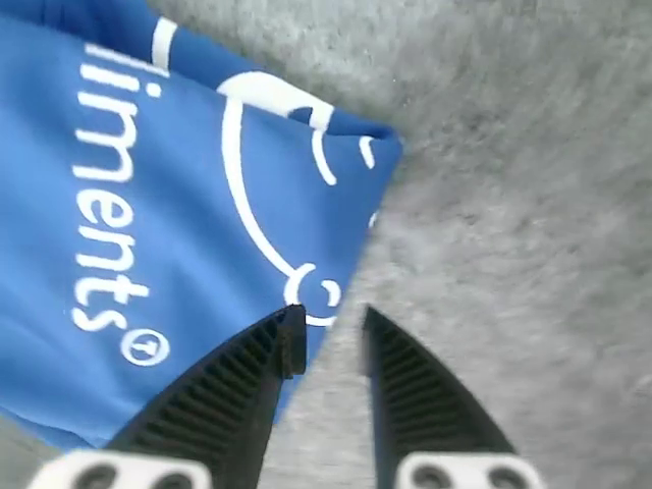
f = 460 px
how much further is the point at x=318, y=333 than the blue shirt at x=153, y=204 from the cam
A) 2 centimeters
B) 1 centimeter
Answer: A
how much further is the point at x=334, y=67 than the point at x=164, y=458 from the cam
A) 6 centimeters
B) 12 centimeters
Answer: A
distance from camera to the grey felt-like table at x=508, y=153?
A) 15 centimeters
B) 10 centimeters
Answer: A
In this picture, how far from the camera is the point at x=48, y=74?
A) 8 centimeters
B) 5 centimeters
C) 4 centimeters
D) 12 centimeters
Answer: D
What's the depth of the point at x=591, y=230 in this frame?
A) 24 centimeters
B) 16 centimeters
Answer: B
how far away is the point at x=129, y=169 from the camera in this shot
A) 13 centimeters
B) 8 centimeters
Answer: A
